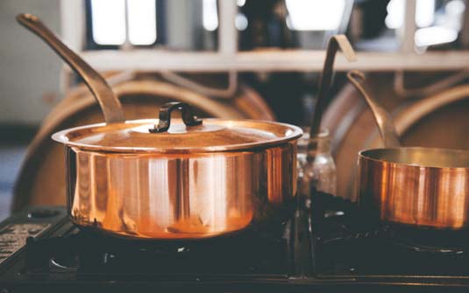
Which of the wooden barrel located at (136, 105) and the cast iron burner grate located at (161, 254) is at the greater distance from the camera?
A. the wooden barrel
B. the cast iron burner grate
A
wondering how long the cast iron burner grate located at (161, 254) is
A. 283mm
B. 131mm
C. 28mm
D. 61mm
A
